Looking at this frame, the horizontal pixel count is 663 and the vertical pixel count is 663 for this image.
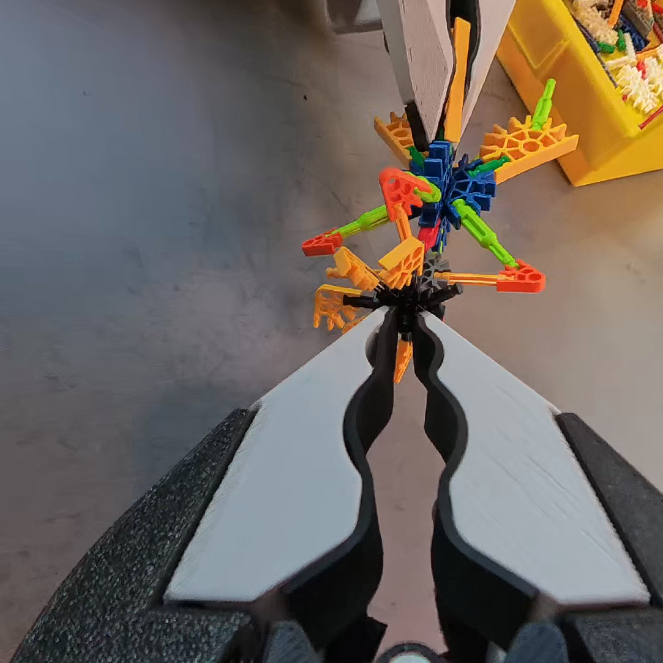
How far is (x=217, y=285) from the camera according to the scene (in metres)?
0.182

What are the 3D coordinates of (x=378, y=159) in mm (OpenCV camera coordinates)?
(24, -79, 235)

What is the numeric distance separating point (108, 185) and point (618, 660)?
19.1 cm

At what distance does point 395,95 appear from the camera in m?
0.259

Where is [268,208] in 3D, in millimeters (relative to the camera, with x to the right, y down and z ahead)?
(-22, -47, 203)

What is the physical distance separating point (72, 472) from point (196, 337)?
52 millimetres

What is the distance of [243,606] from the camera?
6.3 cm

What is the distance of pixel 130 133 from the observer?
19.6 centimetres

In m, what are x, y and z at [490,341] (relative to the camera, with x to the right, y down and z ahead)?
(0.073, 0.005, 0.214)

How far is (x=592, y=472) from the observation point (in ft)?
0.247

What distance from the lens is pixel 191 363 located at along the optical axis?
0.550 feet

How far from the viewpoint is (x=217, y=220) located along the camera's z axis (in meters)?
0.193

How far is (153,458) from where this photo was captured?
0.152 m

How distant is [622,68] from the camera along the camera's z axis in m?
0.351
